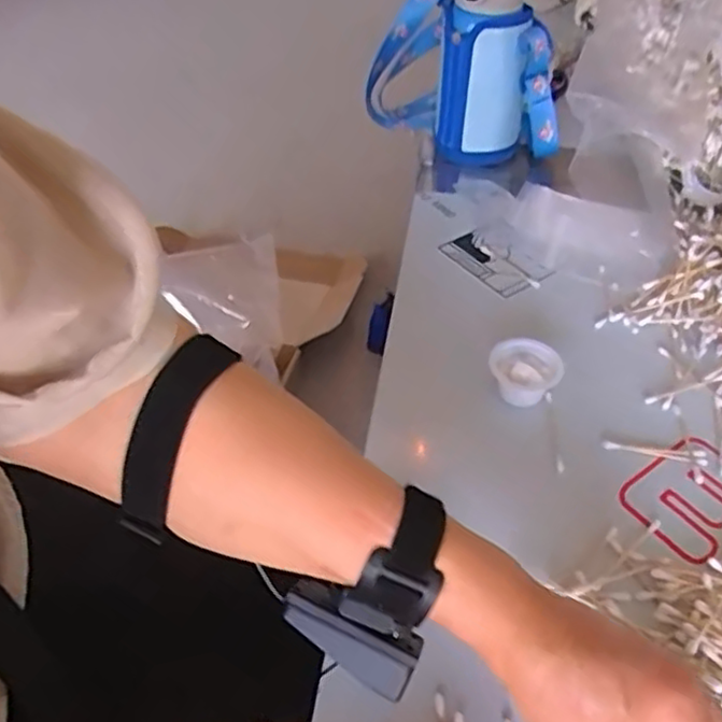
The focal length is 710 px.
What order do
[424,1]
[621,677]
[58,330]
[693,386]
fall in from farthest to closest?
1. [424,1]
2. [693,386]
3. [621,677]
4. [58,330]

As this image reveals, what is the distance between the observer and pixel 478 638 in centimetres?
31.6

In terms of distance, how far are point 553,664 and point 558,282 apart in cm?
39.1

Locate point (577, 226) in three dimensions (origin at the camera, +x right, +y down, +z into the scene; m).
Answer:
(0.203, -0.126, 0.654)

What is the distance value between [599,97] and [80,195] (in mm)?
513

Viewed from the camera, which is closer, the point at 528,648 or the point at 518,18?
the point at 528,648

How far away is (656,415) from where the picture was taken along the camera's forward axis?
516 millimetres

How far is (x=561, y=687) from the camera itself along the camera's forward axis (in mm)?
302

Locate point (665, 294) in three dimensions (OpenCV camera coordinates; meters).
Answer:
(0.257, -0.056, 0.583)

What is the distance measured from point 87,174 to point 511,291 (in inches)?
16.48

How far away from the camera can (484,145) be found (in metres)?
0.771

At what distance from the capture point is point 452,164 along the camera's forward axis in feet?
2.561

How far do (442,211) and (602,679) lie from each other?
1.641 ft

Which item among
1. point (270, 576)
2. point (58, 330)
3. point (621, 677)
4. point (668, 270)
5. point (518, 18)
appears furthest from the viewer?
point (518, 18)

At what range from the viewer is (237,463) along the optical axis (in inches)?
11.72

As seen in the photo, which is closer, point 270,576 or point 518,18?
point 270,576

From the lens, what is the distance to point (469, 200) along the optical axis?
2.364 feet

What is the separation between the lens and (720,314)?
0.568 meters

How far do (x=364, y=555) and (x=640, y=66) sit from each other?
2.068 feet

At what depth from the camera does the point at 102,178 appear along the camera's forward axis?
10.95 inches

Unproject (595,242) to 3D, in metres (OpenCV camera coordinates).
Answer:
(0.216, -0.109, 0.639)

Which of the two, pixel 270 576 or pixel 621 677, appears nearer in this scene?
pixel 621 677

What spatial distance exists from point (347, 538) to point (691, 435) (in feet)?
1.021
